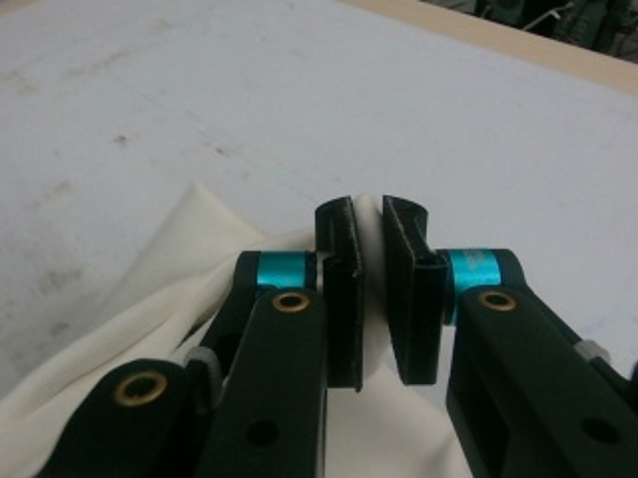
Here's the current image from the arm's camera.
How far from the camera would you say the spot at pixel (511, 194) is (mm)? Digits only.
236
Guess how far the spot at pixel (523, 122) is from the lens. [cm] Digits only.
27.3
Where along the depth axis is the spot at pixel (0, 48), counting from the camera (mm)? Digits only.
411
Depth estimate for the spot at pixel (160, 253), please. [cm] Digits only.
22.9
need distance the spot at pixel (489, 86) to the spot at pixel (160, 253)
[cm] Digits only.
24.4
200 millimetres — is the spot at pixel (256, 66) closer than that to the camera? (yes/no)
No
